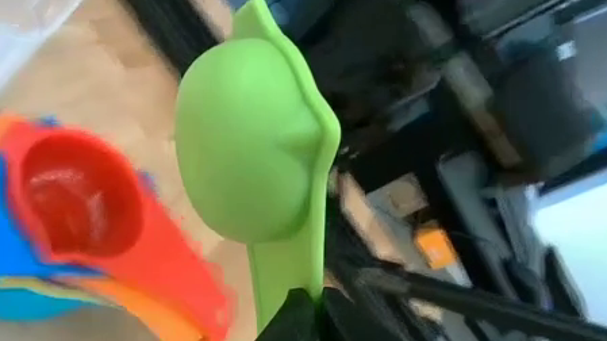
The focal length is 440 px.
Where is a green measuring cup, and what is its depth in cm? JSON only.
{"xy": [256, 142], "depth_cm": 10.6}
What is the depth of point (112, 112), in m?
0.303
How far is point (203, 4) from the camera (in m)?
0.437
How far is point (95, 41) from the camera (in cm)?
31.8
